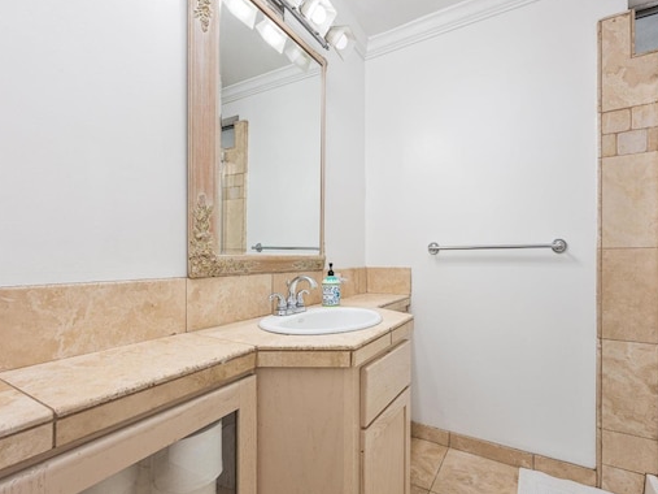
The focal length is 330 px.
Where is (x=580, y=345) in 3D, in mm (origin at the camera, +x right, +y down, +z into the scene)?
(1064, 416, 1339)

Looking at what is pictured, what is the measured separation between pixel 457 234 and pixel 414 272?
0.97 feet

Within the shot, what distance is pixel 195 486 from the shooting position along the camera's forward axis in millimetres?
690

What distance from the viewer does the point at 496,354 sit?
1523 mm

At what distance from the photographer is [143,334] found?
0.86 metres

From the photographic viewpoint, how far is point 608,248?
130cm

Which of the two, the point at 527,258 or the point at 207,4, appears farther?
the point at 527,258

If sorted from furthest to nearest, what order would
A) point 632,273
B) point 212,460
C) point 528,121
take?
point 528,121 > point 632,273 > point 212,460

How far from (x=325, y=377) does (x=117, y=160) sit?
727 mm

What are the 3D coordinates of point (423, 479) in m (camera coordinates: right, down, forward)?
(0.42, 1.02, 1.41)

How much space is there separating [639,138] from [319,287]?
142 centimetres

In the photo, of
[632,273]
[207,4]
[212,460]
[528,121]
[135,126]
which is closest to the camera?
[212,460]

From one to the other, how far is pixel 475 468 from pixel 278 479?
3.68 feet

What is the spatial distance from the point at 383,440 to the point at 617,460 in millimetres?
1083

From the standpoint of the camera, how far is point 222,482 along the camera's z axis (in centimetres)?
74

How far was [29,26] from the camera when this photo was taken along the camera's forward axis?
27.8 inches

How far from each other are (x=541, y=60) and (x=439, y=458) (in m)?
1.89

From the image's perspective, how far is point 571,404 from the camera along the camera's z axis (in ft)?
4.42

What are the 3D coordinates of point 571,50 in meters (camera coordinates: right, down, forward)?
(1.04, -0.84, 1.40)

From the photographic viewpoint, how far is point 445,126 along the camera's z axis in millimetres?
1694

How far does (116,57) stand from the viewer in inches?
33.0

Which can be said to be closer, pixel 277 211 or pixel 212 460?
pixel 212 460

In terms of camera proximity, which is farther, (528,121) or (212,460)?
(528,121)
